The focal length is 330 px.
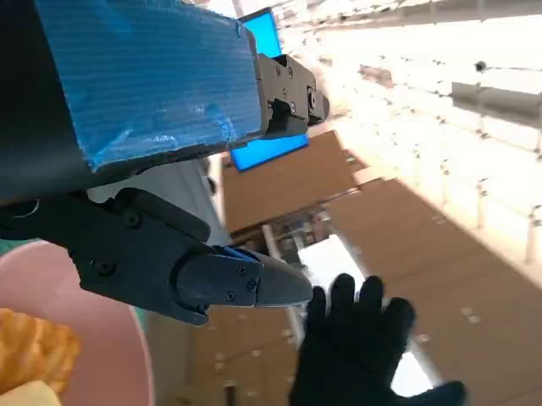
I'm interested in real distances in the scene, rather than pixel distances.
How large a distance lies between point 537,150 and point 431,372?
2.082 meters

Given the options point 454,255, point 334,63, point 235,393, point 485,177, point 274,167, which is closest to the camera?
point 235,393

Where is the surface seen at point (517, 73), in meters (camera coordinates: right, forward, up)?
(2.018, 2.686, 1.079)

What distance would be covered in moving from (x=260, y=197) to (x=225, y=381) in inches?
86.00

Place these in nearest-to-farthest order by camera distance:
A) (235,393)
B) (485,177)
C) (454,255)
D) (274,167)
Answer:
(235,393)
(454,255)
(485,177)
(274,167)

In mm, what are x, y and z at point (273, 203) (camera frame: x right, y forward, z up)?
(46, 3969, 19)

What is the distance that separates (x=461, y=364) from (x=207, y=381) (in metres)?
1.690

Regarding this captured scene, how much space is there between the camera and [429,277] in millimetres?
2644

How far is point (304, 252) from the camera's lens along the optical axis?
351.8 centimetres

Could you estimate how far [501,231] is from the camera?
3291 mm

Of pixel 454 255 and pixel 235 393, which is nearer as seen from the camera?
pixel 235 393

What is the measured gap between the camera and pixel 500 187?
323.6 cm

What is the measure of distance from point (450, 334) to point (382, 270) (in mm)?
750

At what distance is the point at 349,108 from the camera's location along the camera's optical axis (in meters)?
5.330

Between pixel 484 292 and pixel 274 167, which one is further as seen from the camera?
pixel 274 167

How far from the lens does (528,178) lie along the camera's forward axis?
2.937 metres

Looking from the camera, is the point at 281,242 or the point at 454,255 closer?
the point at 454,255

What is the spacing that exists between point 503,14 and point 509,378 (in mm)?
2598

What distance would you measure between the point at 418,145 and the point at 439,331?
2.680 metres

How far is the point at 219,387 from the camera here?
7.554ft

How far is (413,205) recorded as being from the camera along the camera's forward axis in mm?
3419

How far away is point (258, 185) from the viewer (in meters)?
4.162

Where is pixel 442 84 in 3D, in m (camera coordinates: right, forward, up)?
(1.835, 3.504, 1.288)
